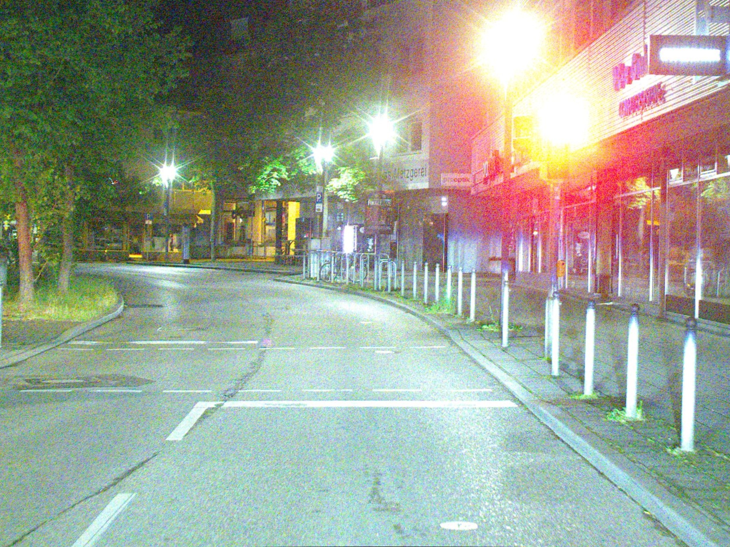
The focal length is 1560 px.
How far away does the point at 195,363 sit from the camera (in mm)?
19121

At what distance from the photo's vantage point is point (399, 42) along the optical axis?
2536 inches

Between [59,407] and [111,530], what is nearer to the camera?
[111,530]

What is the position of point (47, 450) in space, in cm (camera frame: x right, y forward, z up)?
(-232, 1141, -128)

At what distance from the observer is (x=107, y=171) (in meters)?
35.7

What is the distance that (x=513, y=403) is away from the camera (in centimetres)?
1468

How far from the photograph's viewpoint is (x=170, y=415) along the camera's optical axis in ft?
44.7

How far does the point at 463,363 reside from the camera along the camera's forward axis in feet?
63.1

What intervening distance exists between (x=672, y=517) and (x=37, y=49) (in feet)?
66.1

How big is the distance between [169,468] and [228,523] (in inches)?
81.4

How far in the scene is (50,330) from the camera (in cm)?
2445

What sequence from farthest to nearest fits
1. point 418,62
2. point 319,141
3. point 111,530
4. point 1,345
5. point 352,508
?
1. point 418,62
2. point 319,141
3. point 1,345
4. point 352,508
5. point 111,530

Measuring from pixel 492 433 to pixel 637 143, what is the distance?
670 inches

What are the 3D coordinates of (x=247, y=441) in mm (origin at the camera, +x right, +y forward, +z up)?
(-902, 11949, -1278)

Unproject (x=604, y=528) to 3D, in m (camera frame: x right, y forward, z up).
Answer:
(1.29, 8.38, -1.36)

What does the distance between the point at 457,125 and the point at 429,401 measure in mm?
46312

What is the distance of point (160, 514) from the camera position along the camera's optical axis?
345 inches

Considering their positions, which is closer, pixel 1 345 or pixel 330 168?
pixel 1 345

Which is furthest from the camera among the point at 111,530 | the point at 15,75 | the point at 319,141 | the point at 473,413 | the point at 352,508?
the point at 319,141

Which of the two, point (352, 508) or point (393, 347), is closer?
point (352, 508)

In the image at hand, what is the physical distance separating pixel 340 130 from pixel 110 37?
108 ft

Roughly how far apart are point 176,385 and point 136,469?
6.06 metres

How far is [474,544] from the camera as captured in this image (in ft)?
26.2
